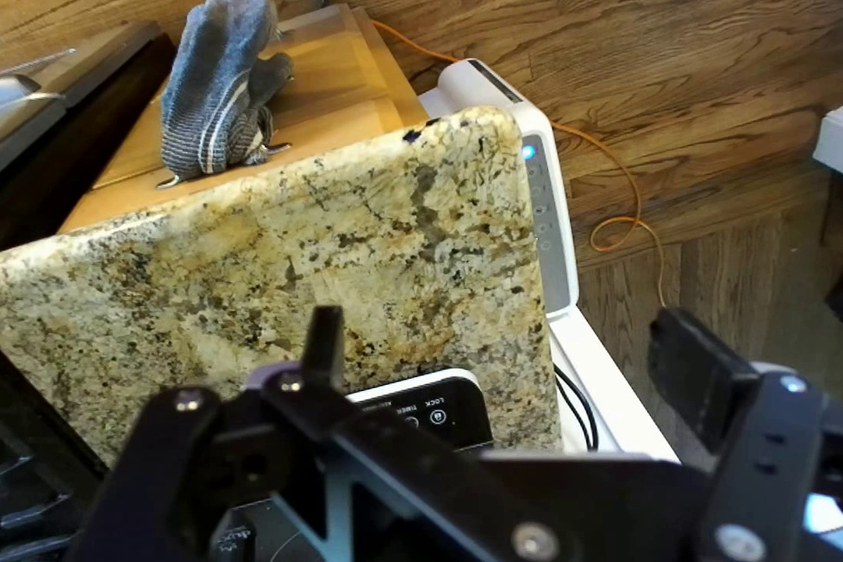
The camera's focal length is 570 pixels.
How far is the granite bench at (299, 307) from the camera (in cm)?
45.0
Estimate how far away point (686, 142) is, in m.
1.477
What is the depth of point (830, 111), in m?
1.493
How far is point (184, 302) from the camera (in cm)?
44.2
